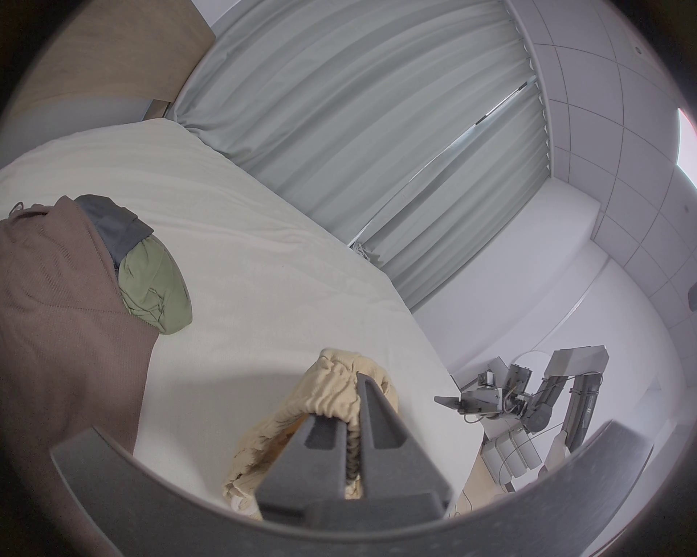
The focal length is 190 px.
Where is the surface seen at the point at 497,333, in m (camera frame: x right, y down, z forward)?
(1.686, 0.618, 1.729)

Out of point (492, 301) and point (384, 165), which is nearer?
point (384, 165)

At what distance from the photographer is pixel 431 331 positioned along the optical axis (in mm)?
2091

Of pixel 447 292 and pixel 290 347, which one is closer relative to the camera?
pixel 290 347

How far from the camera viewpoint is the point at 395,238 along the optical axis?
1.477m

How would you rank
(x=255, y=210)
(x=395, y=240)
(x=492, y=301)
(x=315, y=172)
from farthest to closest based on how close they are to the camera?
(x=492, y=301) → (x=395, y=240) → (x=315, y=172) → (x=255, y=210)

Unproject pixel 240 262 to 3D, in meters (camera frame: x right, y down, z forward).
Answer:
(-0.243, -0.037, 0.389)

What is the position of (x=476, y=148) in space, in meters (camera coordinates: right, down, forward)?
(0.992, -1.012, 1.094)

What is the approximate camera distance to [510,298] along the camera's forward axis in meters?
1.680

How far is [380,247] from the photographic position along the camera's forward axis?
4.941ft

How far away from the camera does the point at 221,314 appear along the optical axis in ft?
0.882

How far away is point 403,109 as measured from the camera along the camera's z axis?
33.79 inches

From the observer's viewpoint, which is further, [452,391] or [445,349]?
[445,349]

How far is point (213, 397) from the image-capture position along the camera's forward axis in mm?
177

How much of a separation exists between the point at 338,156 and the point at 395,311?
970mm

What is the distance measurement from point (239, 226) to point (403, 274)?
1.617 m

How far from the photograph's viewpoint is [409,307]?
2196 millimetres

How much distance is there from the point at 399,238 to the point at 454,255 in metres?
0.789

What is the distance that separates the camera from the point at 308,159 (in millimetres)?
956

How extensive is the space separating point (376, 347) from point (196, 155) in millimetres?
997

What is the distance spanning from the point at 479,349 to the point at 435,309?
718mm

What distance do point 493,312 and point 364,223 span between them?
1.752m

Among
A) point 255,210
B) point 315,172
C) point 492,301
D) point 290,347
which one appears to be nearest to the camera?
point 290,347
